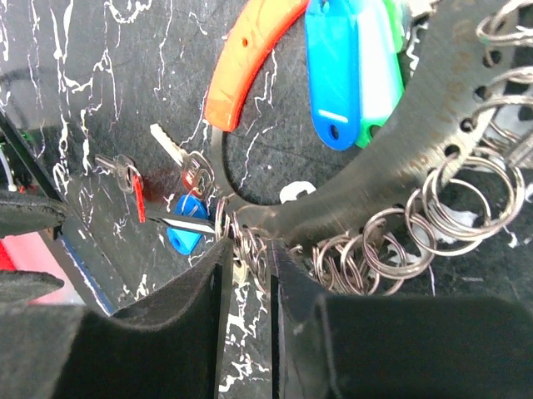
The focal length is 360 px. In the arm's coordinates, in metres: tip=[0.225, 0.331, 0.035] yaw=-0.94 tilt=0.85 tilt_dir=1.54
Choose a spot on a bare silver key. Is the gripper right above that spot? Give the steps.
Bare silver key: at (196, 168)
Spot straight below the gripper: (270, 233)
Offset right in the image ~ -0.050 m
Offset up in the image ~ 0.019 m
Image right, in the arm's axes = (cos(yaw), sin(yaw)) = (cos(-0.94), sin(-0.94)) = (0.590, -0.808)
Image up, in the arm's axes = (-sin(yaw), cos(yaw)) = (0.808, 0.590)
Move = offset right * image right + offset up * image up = -0.050 * (0.590, -0.808) + 0.019 * (0.808, 0.590) = (-0.014, 0.052) m
New position = tip + move = (0.225, 0.331) + (-0.014, 0.052) = (0.211, 0.383) m
Length of the move = sqrt((-0.014)**2 + 0.052**2) = 0.054 m
Lined up (within 0.02 m)? 0.054 >= 0.02, so no
